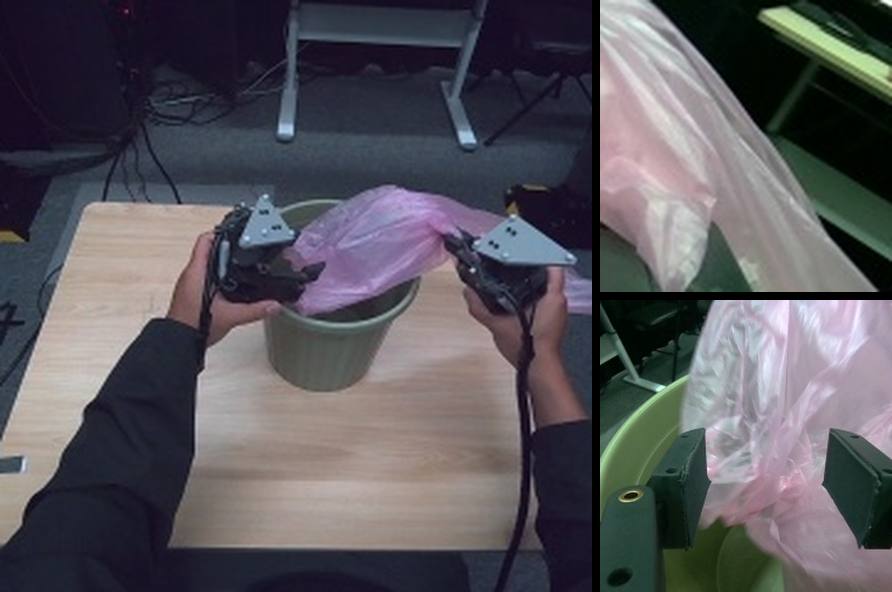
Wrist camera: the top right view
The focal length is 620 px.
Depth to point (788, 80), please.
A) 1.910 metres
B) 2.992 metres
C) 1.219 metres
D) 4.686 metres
A)
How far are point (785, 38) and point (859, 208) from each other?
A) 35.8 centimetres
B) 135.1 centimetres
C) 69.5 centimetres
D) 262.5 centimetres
C)
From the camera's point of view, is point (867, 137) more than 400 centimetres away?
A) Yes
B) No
B)
